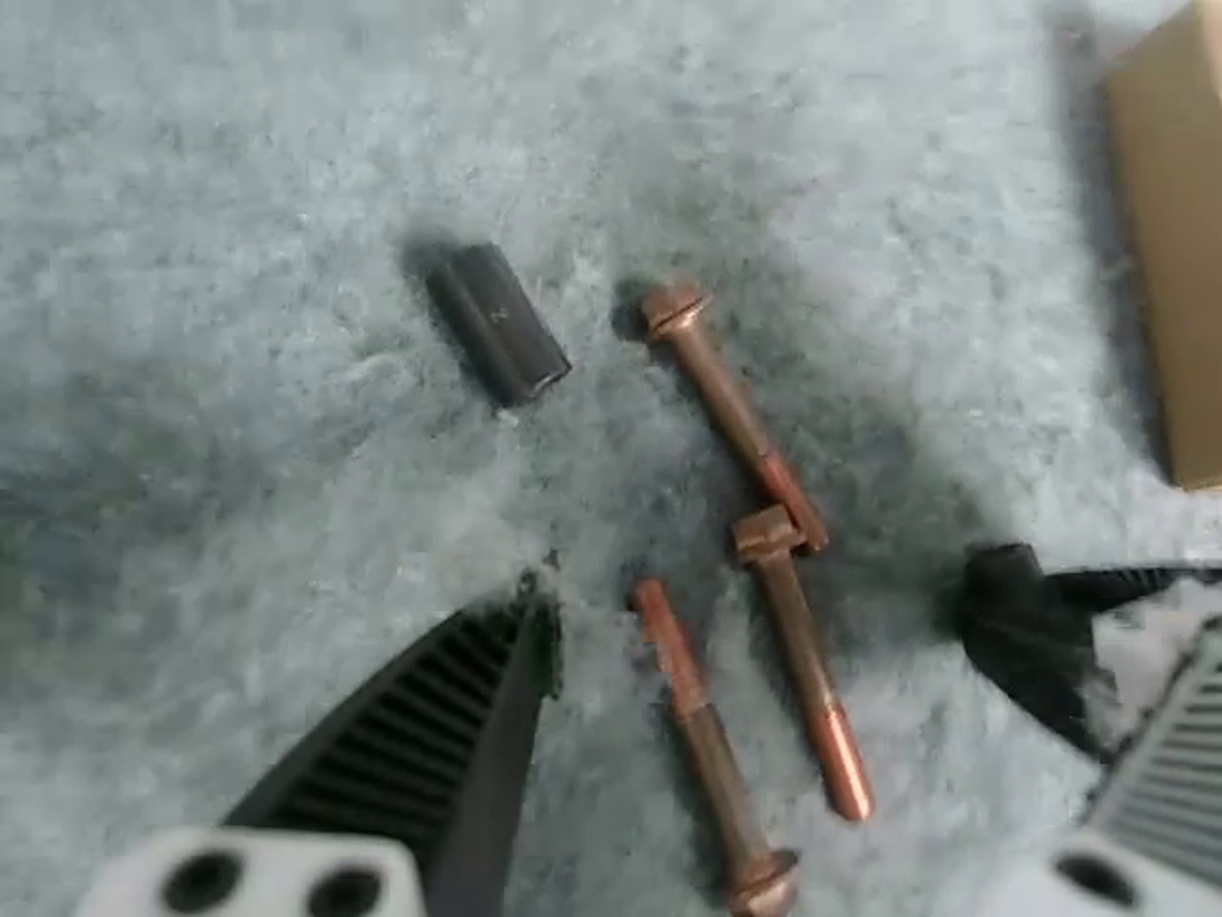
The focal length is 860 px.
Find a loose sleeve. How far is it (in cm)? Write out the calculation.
Pixel: (499, 321)
Edge pixels: (460, 341), (527, 297)
Size in the image = sqrt((527 - 460)^2 + (341 - 297)^2) = 80 px
True size: about 1.7 cm
Distance from the camera = focal length * true size / size in the image = 860 * 1.7 / 80 = 18.3 cm
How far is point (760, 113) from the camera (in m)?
0.240
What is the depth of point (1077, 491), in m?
0.247
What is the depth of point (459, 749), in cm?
9.4
